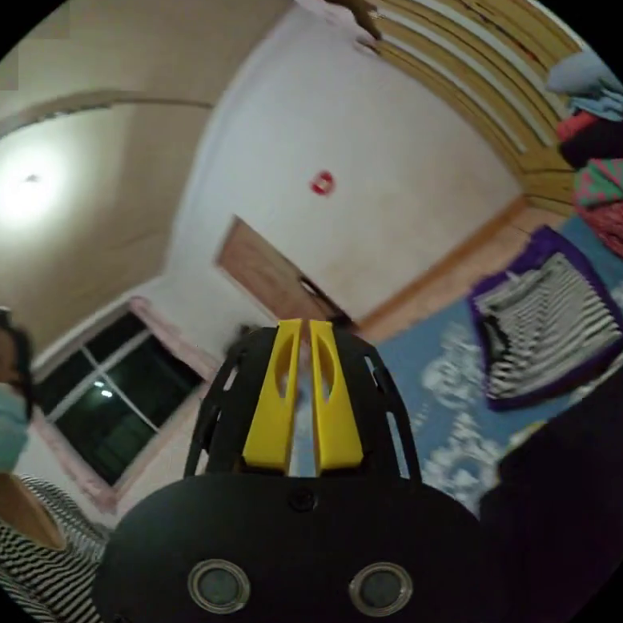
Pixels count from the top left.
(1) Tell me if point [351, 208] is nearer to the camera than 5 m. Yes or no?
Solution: Yes.
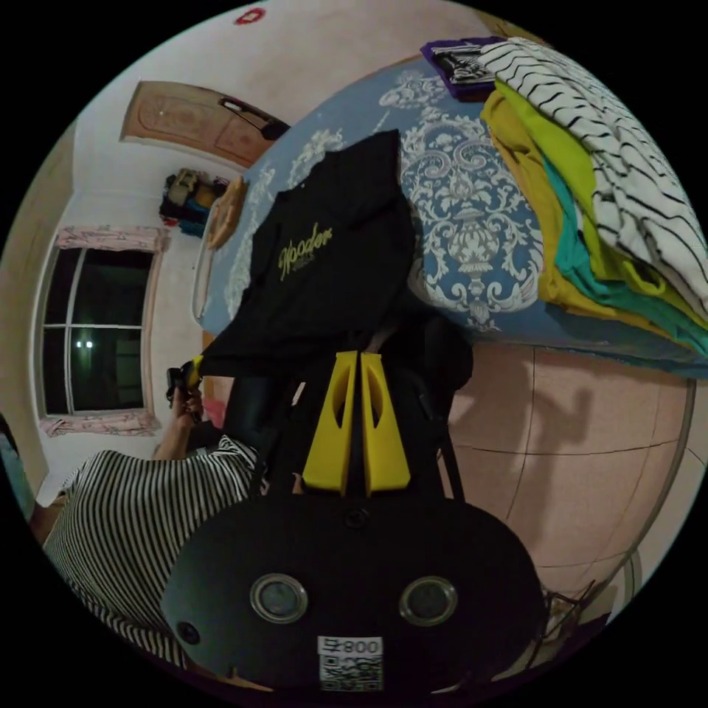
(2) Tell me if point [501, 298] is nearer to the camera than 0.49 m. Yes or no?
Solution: Yes.
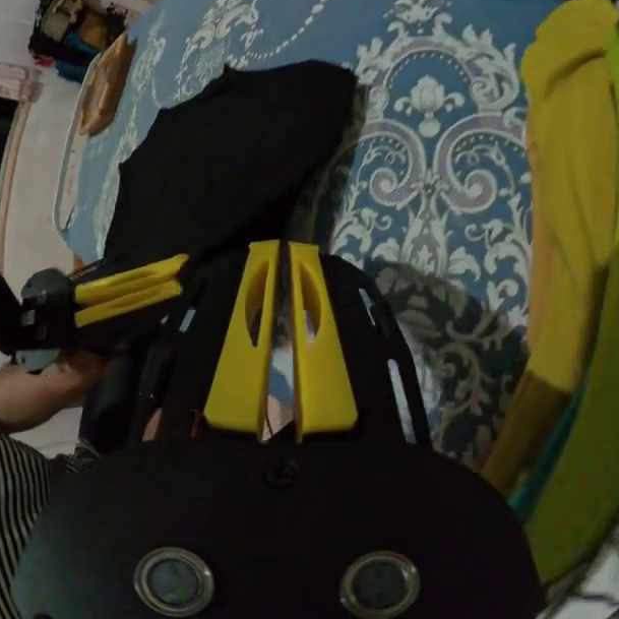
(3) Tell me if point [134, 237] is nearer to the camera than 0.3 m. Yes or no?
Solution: No.
